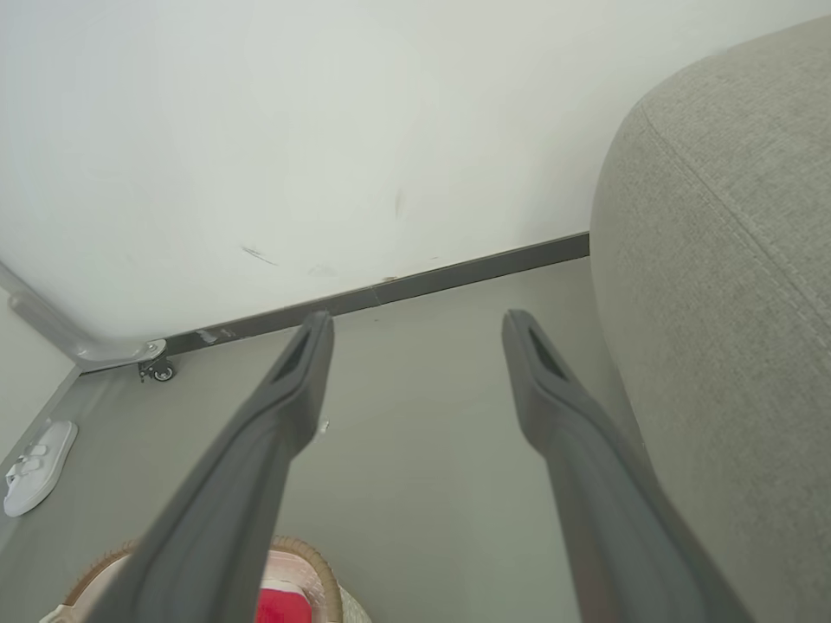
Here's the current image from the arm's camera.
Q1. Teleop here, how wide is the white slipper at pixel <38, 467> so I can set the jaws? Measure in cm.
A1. 7.4cm

